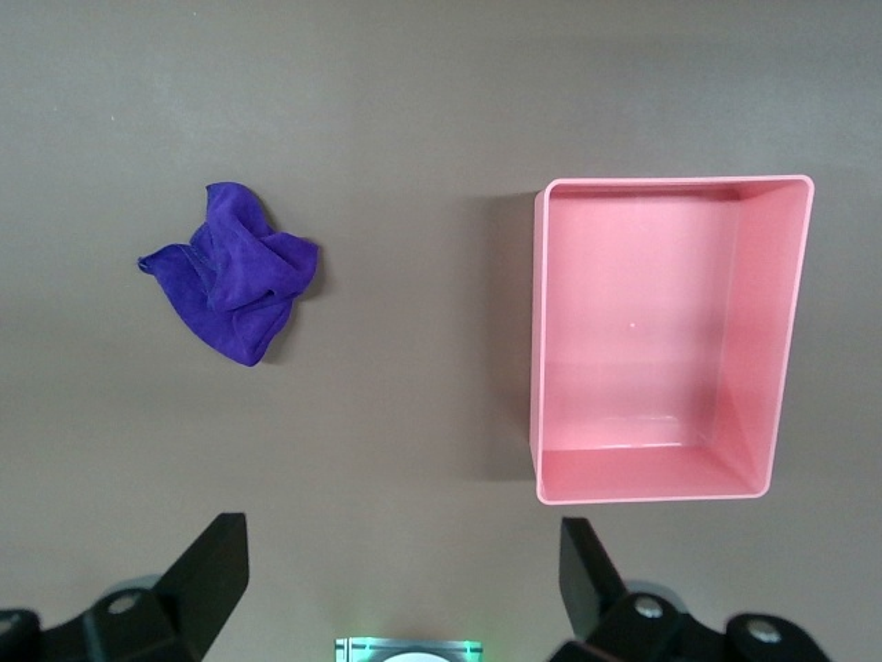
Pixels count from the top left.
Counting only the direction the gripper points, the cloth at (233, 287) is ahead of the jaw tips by 39.0cm.
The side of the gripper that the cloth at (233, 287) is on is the left.
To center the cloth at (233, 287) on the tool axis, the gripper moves 20.0cm left and 6.2cm up.
